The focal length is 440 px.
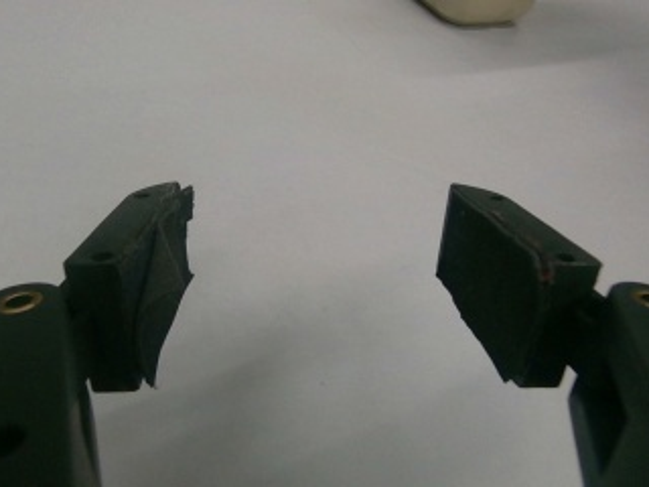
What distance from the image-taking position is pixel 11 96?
0.565 ft

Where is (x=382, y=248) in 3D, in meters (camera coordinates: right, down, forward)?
(0.021, 0.002, 0.168)

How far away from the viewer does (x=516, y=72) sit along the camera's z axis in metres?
0.29

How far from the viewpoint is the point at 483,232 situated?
0.10 meters

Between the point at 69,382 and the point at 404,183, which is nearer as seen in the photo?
the point at 69,382

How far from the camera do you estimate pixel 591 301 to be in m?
0.08

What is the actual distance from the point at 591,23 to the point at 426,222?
0.32m

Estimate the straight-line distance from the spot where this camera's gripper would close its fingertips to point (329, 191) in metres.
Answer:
0.07

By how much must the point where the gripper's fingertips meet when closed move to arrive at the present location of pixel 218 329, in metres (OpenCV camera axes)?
(-0.029, 0.031, 0.023)

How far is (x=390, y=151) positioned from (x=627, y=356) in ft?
0.51

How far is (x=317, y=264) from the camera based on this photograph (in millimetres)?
155

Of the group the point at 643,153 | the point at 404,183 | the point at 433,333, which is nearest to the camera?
the point at 433,333

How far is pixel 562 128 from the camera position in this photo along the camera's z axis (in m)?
0.26

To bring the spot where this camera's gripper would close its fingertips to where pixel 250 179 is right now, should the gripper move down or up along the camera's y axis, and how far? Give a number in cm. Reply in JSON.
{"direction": "up", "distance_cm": 2.1}

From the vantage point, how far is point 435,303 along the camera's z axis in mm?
157

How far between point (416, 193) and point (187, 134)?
0.10 meters

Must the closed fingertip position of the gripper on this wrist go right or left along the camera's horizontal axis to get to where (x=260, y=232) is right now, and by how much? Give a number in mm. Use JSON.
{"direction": "left", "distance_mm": 20}

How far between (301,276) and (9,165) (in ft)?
0.37

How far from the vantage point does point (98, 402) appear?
4.31 inches

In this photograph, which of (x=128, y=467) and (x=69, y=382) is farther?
(x=128, y=467)

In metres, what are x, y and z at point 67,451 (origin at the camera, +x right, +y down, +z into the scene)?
(-0.028, 0.023, 0.046)

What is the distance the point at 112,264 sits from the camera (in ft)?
0.23

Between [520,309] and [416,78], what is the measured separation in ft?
0.67

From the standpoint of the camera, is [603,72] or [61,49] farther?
[603,72]

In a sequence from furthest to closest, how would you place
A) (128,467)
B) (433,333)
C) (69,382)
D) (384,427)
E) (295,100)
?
1. (295,100)
2. (433,333)
3. (384,427)
4. (128,467)
5. (69,382)

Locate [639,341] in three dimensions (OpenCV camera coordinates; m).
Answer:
(0.044, 0.014, 0.065)

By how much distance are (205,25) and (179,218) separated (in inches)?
7.36
